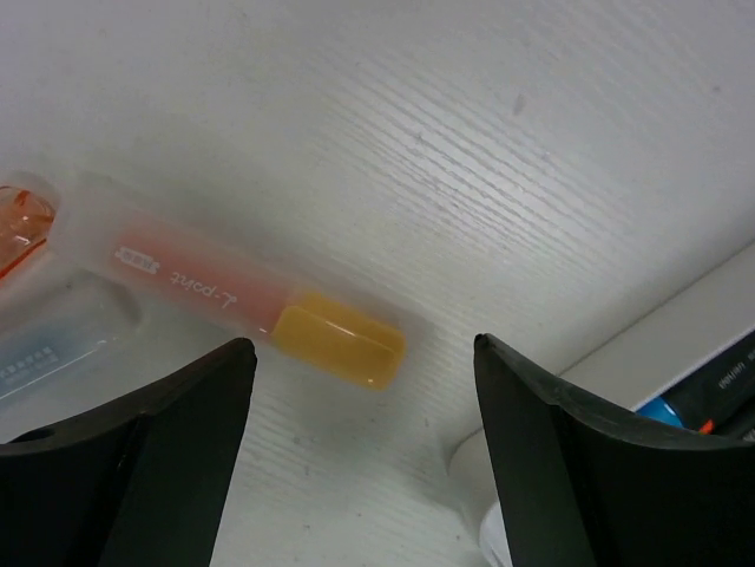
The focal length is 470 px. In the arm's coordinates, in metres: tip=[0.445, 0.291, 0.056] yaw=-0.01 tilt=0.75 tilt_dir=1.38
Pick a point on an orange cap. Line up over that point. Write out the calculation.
Orange cap: at (339, 339)
Going straight down, the gripper lands at: (359, 339)
Error right in the picture ~ -0.007 m
Error up in the picture ~ 0.000 m
Picture right, in the arm's axes = (cos(yaw), sin(yaw)) = (cos(-0.01), sin(-0.01)) = (1.000, -0.010)
Picture up, in the arm's axes = (-sin(yaw), cos(yaw)) = (0.010, 1.000)
Move = error right * picture right + error up * picture up = -0.007 * (1.000, -0.010) + 0.000 * (0.010, 1.000) = (-0.007, 0.000) m
Goal = tip + move = (0.445, 0.291) + (-0.007, 0.000) = (0.438, 0.291) m
Length of the move = sqrt((-0.007)**2 + 0.000**2) = 0.007 m
Already lined up (within 0.02 m)? 0.007 < 0.02, so yes
